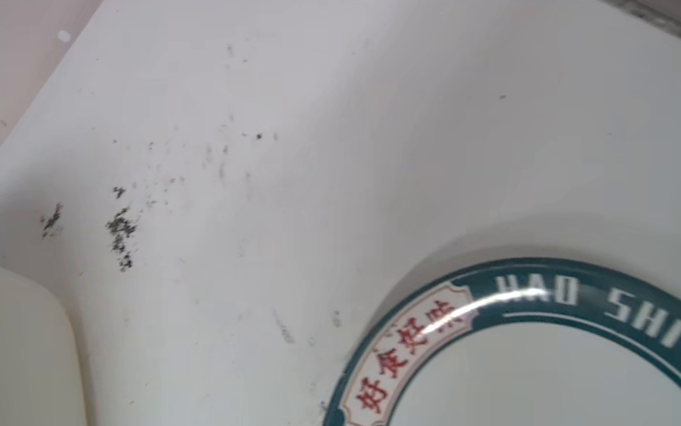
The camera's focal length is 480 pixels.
[request] How far is point (429, 220) from me, looking through this camera (cm)? No need to be exact.
[reply] 24
[request] Quick one: point (290, 307) nearer the lens than point (230, 166)? Return a boolean.
[reply] true
[request] Determine whether point (670, 216) is positioned at a distance of less than 35 centimetres from the camera. Return a boolean.
[reply] true
[request] Would point (105, 219) be farther from the viewpoint than point (408, 304)? Return a boolean.
[reply] true
[request] depth of point (573, 17)
Give it in cm. No need to be exact.
[reply] 23
[request] So how far is point (670, 216) from point (573, 17) (cm)? No need to be exact.
[reply] 10
